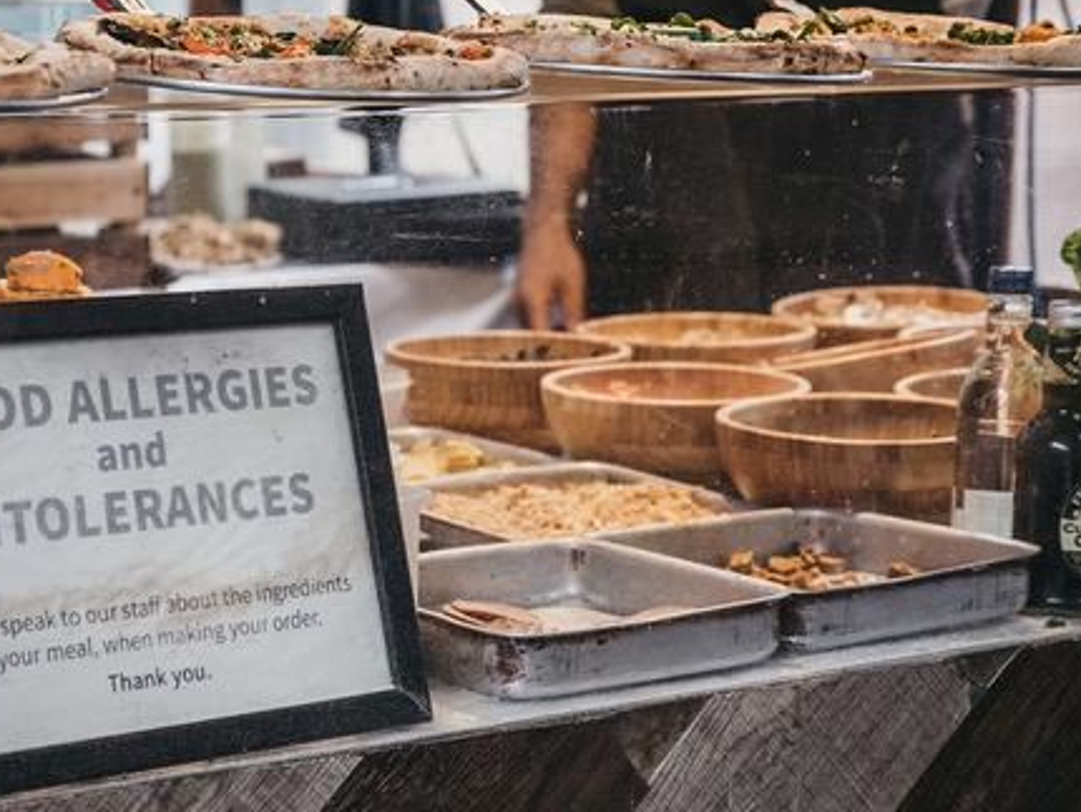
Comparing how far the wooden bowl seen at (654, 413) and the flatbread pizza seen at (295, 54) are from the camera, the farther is the wooden bowl.
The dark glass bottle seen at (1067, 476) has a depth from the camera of 1.52 metres.
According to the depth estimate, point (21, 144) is 1.41 metres from the camera.
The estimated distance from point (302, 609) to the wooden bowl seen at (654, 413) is 0.52 metres.
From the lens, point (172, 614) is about 1.27 metres away.
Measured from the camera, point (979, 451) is 1.59 metres away.
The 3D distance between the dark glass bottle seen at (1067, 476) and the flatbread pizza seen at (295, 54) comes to 0.55 metres.
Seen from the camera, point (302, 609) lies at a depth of 1.30 metres.
